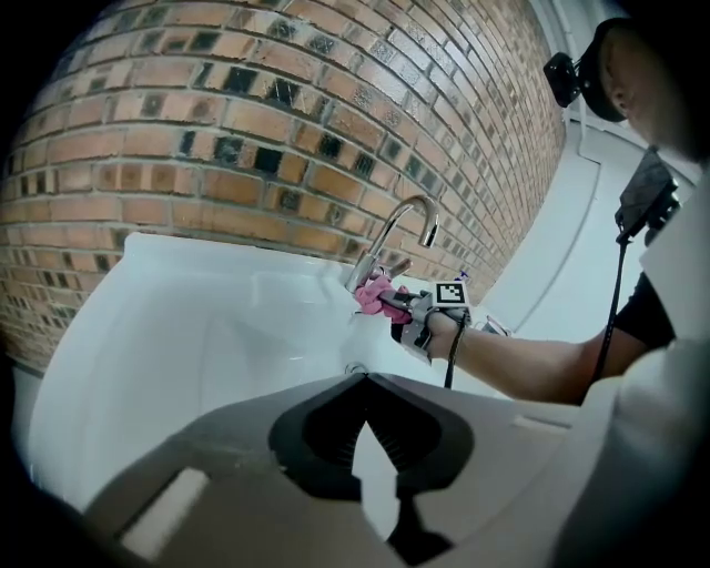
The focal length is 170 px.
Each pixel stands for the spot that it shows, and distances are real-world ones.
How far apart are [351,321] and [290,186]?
0.30 metres

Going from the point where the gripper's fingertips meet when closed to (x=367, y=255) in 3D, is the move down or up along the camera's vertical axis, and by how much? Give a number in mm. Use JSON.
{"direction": "up", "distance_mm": 124}

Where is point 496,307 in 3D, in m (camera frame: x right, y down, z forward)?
(1.082, 0.162, 1.096)

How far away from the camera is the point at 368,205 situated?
1.208 feet

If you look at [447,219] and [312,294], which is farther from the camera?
[447,219]

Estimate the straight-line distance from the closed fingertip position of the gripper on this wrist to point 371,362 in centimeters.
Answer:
24.7

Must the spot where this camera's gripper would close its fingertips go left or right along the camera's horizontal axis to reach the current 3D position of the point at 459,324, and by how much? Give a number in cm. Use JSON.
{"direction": "right", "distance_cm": 16.6}

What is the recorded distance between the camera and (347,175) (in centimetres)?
30.5

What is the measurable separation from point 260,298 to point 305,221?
0.18 meters

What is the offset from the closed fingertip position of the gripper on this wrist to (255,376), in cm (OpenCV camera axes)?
(-15.4, 7.4, 8.9)

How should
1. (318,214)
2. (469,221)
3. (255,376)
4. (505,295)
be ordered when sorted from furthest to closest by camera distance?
(505,295) > (469,221) > (318,214) > (255,376)

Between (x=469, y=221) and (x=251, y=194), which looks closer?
(x=251, y=194)

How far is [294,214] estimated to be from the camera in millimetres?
311

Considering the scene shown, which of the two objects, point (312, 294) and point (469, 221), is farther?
point (469, 221)

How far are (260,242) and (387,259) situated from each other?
13.68 inches

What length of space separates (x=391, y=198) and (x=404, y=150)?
11.6 centimetres

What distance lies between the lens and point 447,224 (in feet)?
1.69

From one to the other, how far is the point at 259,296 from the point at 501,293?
1521 millimetres

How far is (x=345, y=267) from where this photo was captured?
42.7cm

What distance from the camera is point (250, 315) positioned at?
0.25m

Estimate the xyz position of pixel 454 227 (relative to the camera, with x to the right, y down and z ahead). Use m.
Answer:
(0.346, -0.215, 0.540)

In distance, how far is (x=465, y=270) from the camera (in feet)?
2.52

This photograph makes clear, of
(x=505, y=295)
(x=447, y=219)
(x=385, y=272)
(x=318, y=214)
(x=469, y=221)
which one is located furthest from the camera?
(x=505, y=295)

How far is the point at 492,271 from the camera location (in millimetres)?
968

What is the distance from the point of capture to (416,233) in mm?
485

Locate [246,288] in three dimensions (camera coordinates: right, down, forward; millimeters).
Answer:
(-208, 3, 278)

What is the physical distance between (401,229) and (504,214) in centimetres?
65.8
